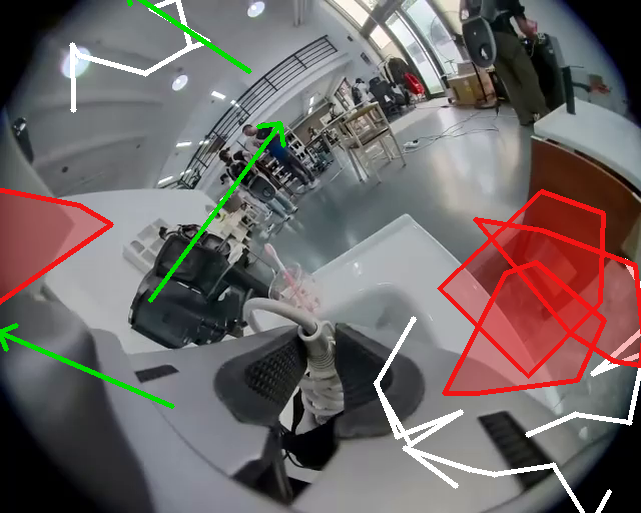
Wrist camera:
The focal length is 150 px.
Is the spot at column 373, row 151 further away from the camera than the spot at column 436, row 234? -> Yes.
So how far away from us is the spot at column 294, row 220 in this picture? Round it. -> 8 feet.
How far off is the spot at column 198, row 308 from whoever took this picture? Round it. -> 4 feet.
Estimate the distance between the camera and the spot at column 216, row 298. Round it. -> 4 feet.
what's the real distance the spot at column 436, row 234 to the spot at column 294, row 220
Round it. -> 7 feet.
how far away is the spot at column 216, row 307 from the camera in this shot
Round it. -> 4 feet.
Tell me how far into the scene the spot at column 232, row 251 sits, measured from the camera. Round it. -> 4 feet.
